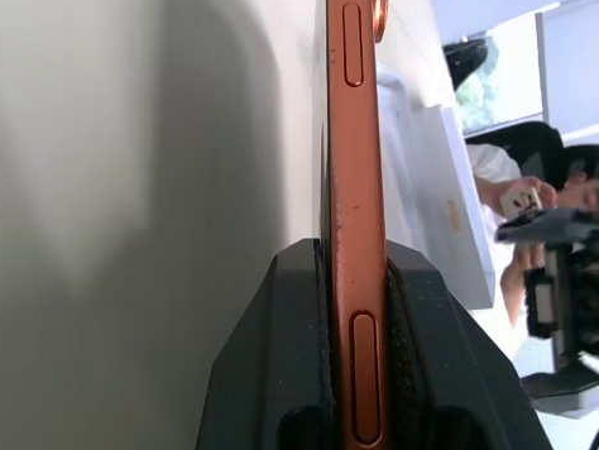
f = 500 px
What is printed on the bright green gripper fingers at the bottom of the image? The gripper fingers are black, not green.
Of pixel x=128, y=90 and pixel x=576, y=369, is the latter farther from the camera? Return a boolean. true
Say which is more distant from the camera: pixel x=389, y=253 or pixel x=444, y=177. pixel x=444, y=177
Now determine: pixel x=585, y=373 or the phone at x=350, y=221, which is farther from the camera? pixel x=585, y=373
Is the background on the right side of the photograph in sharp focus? No, it is blurry.
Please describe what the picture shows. A black gripper holds a copper-orange phone edge-on above a pale surface, with a white box-like object and a person in a white top blurred in the background.
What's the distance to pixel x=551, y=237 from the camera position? 0.236 m
